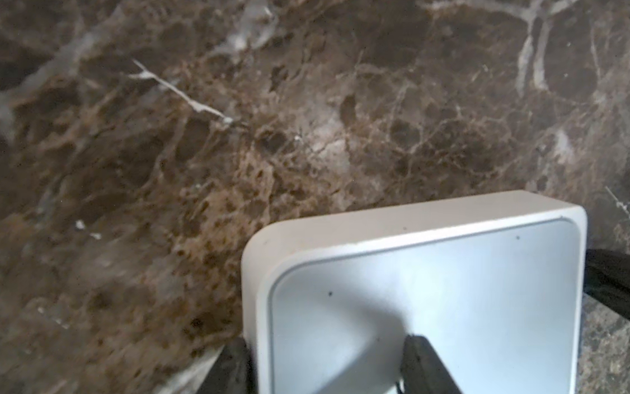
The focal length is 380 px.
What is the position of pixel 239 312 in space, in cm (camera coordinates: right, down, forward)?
(-2.0, 2.9, 10.8)

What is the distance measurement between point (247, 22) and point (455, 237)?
74 mm

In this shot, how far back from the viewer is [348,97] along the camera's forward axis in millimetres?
105

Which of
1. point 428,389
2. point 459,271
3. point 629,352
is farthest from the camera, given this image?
point 629,352

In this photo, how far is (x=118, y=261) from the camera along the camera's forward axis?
0.095 meters

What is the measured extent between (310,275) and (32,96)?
0.231 feet

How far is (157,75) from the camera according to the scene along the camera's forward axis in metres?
0.088

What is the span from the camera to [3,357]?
0.300 ft

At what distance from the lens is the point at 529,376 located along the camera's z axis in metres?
0.119

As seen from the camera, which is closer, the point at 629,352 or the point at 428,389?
the point at 428,389

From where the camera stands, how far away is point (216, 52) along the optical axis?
91mm

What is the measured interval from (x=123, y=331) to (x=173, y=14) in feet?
0.240

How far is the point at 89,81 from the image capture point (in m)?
0.084

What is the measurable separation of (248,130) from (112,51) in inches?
1.38

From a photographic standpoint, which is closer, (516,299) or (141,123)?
(141,123)

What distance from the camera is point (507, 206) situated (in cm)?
11.2

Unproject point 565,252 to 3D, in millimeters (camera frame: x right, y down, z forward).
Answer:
(75, 15, 113)

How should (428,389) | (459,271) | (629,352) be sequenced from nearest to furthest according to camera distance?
(428,389)
(459,271)
(629,352)

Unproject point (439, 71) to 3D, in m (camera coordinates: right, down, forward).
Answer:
(0.039, -0.037, 0.113)

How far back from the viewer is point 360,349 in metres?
0.095

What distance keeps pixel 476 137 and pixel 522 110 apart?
0.022 metres

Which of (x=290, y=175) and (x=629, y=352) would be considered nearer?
(x=290, y=175)
